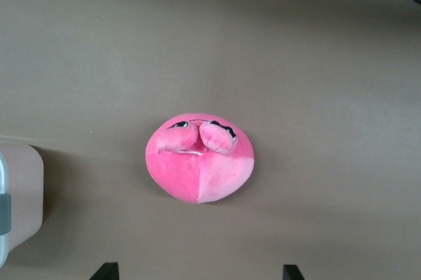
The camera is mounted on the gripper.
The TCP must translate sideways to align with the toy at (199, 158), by 2 centimeters to the left.
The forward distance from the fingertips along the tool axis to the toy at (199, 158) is 26 centimeters.
